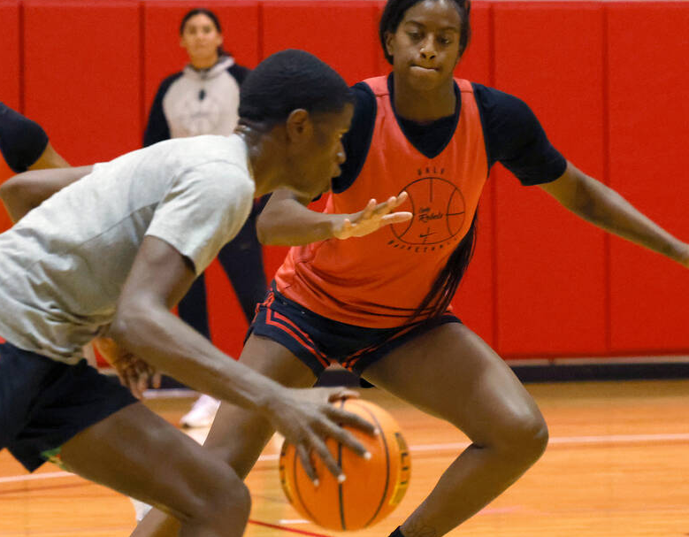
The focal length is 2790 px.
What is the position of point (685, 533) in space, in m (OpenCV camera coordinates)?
(1.26, 0.98, 10.29)

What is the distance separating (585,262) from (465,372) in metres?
12.8

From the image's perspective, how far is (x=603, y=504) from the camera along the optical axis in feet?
37.6

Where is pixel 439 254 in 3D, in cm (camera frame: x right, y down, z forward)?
(25, -4, 732)

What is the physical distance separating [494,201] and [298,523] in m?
8.67

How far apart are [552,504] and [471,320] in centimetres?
786

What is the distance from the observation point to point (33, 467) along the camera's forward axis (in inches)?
225

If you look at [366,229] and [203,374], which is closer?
[203,374]

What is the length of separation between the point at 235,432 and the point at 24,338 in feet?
4.28

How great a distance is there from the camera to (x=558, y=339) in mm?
19653

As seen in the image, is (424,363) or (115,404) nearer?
(115,404)

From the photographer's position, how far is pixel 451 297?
7.38 metres

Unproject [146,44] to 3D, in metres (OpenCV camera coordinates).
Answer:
(-1.32, -1.49, 18.59)

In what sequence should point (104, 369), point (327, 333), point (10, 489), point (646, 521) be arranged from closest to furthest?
point (327, 333), point (646, 521), point (10, 489), point (104, 369)

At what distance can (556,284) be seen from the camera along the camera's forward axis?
19.6 meters

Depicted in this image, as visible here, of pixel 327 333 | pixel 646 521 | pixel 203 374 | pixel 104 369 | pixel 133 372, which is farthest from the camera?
pixel 104 369

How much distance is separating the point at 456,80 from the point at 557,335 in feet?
40.4

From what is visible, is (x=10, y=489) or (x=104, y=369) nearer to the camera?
(x=10, y=489)

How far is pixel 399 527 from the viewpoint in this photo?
7130mm

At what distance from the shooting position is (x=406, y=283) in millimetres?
7294

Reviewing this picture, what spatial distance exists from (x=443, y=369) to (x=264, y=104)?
6.34 ft

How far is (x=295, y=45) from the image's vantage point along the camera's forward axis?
18.9 meters

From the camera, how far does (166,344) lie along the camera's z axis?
4.84 m
